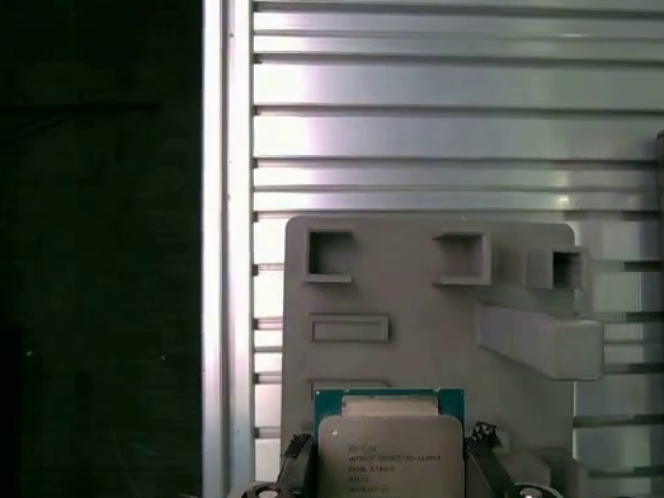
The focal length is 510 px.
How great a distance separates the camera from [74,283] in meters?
1.213

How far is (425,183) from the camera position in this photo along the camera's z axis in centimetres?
38.0

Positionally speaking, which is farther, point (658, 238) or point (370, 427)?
point (658, 238)

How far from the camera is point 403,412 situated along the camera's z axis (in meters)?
0.148

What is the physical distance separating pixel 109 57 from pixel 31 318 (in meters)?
0.644

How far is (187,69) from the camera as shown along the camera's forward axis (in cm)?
122.8

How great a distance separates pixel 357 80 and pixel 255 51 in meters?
0.080

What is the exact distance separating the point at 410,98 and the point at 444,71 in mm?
34

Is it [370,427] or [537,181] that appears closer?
[370,427]

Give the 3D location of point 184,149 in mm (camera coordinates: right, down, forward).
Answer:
(-350, -238, 1223)

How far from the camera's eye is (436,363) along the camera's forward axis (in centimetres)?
36.6

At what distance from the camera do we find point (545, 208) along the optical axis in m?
0.380

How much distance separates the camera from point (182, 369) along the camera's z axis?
1.198 meters

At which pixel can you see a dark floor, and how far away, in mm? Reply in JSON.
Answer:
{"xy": [79, 264], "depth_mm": 1215}

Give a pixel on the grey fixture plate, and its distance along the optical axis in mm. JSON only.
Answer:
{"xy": [436, 315], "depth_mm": 368}

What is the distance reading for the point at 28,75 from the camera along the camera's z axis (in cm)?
122.8

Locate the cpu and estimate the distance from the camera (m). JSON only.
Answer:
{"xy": [389, 480], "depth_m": 0.144}

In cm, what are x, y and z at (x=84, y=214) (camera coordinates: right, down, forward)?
(-58.6, -8.3, 122.0)

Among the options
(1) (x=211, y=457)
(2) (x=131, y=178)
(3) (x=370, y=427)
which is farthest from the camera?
(2) (x=131, y=178)

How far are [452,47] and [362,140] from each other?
10.1cm
